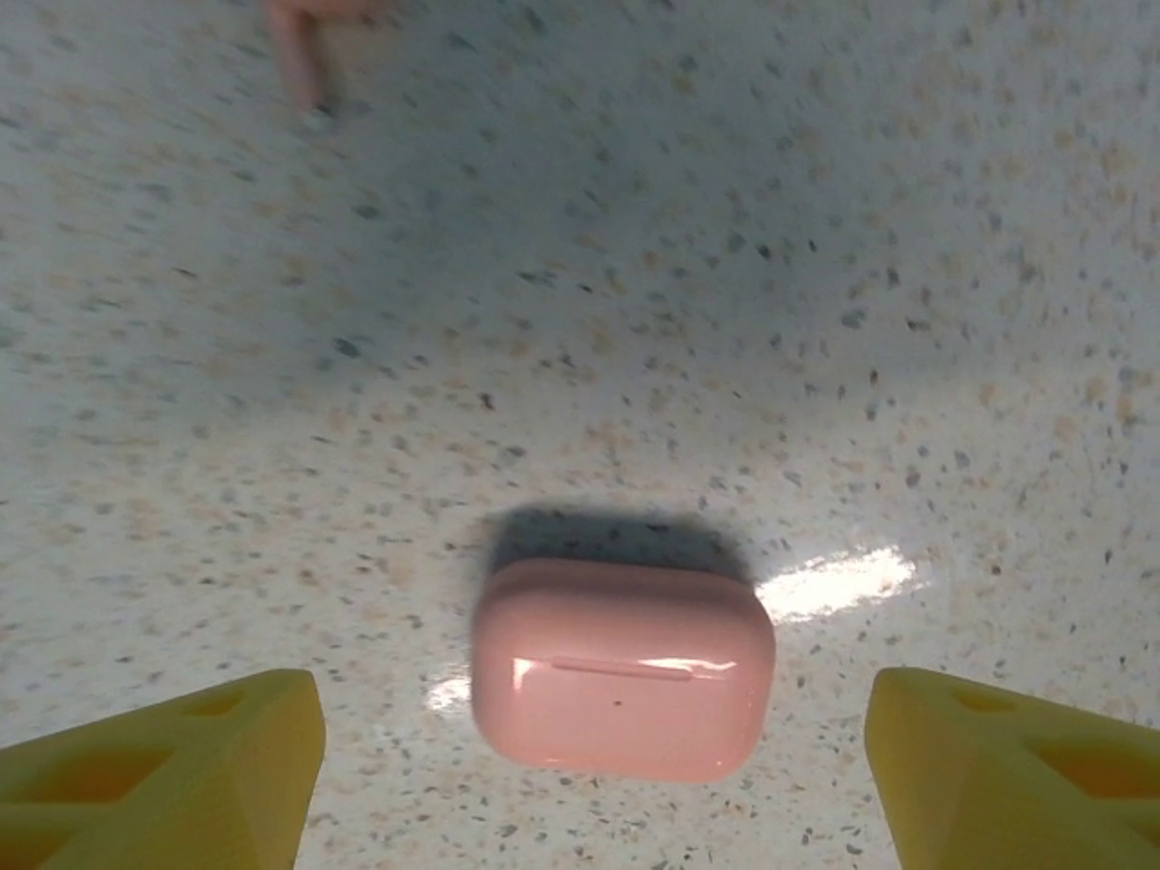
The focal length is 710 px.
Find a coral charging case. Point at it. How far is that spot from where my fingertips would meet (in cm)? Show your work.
Where the fingertips would meet: at (593, 705), depth ~ 9.3 cm
Coral charging case: at (609, 669), depth ~ 13.2 cm
Forward = object depth - fingertip depth = 13.2 - 9.3 = 3.9 cm
Right of the fingertips ~ 0.4 cm
Down from the fingertips ~ 0.8 cm
Total distance = sqrt(forward**2 + right**2 + down**2) = sqrt(3.9**2 + 0.4**2 + 0.8**2) = 4.0 cm
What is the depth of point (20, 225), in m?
0.137
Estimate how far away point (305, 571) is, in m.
0.154
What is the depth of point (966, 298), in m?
0.130
